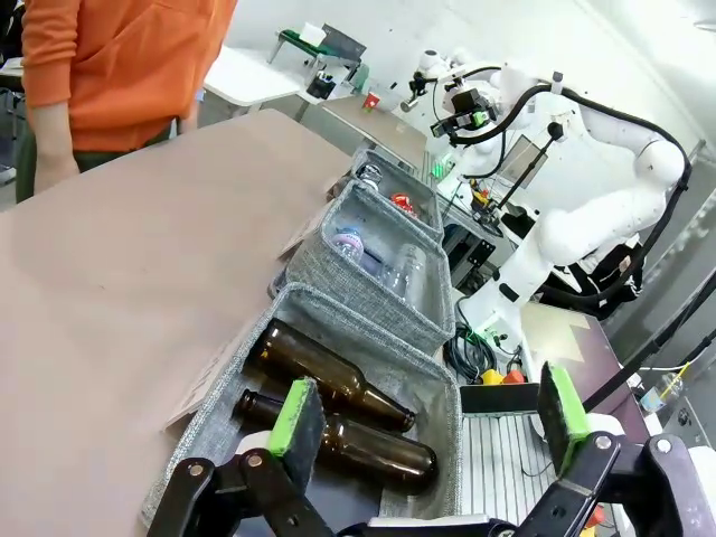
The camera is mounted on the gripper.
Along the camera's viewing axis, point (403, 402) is 45.8 centimeters out.
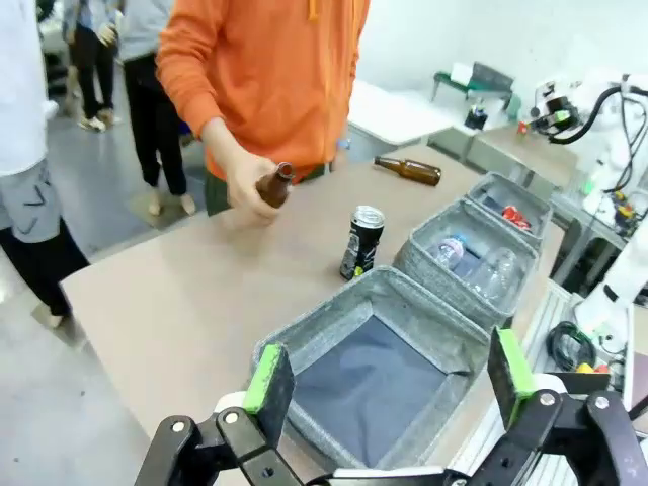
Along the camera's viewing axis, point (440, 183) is 104.7 centimeters out.
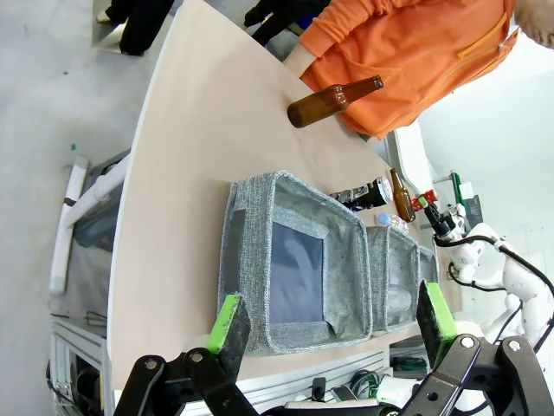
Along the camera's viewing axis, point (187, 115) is 41.2 centimeters out.
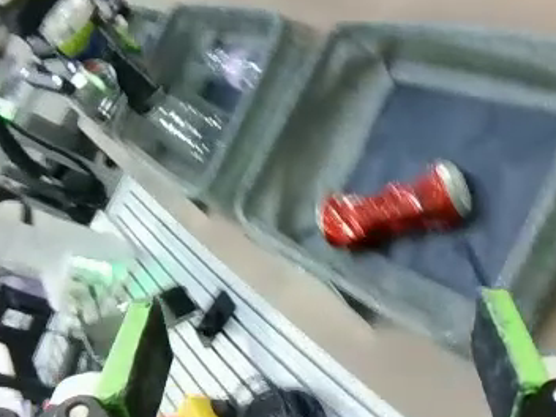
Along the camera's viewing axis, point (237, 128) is 58.0 centimeters out.
